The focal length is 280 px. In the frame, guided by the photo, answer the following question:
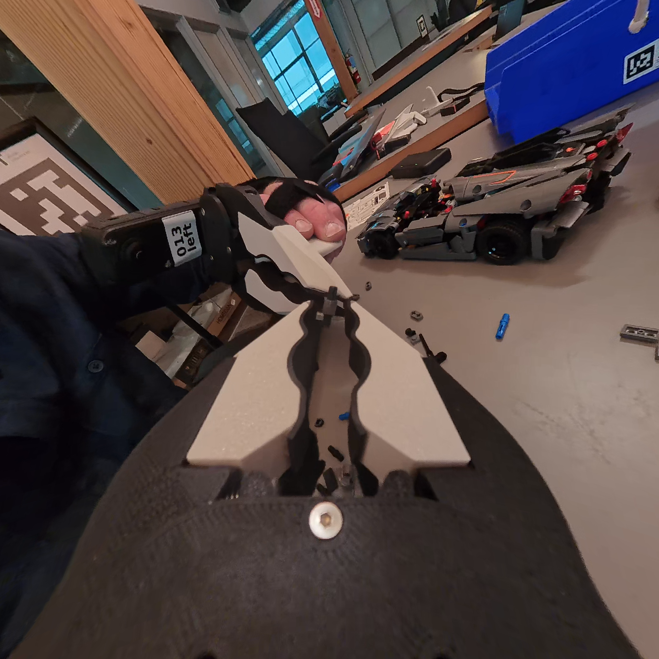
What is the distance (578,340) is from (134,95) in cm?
79.2

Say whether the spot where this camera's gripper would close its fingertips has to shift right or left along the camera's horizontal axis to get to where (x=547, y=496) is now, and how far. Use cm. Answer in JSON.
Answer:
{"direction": "right", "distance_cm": 4.4}

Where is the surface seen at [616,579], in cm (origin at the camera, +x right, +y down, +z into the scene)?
(12.1, 10.5, 11.6)

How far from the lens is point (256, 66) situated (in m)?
4.76

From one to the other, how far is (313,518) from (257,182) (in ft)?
0.78

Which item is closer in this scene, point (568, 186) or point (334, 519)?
point (334, 519)

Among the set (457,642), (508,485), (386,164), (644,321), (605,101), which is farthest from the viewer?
(386,164)

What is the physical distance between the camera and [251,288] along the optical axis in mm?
221

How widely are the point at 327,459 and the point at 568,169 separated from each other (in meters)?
0.30

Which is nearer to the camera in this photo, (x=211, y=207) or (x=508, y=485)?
(x=508, y=485)

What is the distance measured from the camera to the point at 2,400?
250 mm

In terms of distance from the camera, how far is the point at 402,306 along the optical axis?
0.31 metres

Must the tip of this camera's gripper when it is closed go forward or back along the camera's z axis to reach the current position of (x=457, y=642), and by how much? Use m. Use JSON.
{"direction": "back", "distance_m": 0.115}

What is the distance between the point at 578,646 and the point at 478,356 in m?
0.20

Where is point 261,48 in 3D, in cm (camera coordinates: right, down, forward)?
(-122.6, -506.1, 497.5)

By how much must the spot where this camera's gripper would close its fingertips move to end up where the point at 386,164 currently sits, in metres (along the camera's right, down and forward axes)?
(0.132, -0.368, 0.489)

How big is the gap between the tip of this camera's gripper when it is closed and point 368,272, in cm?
26.5

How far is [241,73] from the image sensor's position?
4.14 m

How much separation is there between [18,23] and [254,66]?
5827 mm

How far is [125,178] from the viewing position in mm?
3141

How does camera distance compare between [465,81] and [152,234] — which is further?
[465,81]

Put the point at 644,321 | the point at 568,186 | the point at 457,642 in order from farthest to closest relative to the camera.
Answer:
1. the point at 568,186
2. the point at 644,321
3. the point at 457,642

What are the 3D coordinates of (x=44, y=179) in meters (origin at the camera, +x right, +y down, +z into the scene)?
(-0.629, -0.331, 0.610)

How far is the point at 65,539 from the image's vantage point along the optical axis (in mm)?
252

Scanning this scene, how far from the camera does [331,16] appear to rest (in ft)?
16.01

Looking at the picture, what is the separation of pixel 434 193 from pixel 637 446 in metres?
0.33

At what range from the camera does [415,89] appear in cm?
118.0
